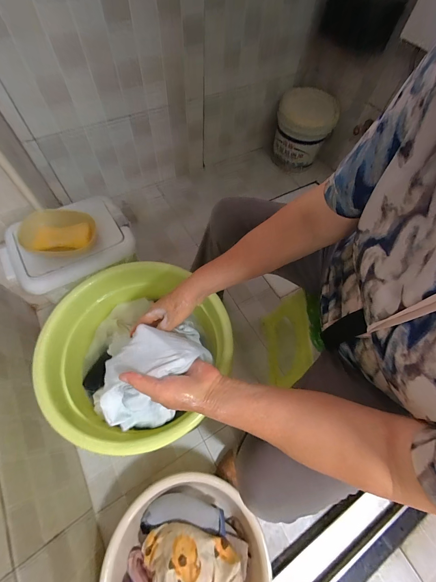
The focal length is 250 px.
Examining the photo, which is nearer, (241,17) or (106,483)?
(106,483)

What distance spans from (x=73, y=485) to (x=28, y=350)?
34.4 centimetres

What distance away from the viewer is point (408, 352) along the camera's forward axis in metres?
0.246

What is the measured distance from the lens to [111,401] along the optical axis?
0.362 m

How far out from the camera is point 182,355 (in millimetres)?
329

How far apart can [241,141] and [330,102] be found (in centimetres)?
39.0

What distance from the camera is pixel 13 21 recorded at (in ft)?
2.190

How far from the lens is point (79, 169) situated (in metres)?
0.933

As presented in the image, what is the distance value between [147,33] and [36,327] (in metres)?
1.012

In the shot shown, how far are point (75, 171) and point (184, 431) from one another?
97.0 cm

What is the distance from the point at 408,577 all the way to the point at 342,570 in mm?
165

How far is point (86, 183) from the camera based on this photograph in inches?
38.71

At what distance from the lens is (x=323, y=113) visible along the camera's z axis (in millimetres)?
1019

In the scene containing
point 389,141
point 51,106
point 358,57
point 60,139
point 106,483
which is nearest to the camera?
point 389,141

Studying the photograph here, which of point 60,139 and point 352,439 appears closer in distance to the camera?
point 352,439

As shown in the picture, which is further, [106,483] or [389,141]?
[106,483]

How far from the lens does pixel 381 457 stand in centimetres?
24.6

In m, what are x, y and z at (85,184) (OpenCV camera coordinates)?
(-0.517, -0.415, 0.983)

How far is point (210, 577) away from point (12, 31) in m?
1.378

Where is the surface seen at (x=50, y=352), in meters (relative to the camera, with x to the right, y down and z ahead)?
(-0.305, 0.113, 0.459)

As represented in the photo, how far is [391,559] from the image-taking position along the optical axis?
57.5cm

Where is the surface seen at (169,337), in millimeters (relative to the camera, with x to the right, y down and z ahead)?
(-68, 66, 353)

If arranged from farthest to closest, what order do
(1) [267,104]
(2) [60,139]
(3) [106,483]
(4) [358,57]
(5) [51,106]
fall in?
(1) [267,104] → (4) [358,57] → (2) [60,139] → (5) [51,106] → (3) [106,483]
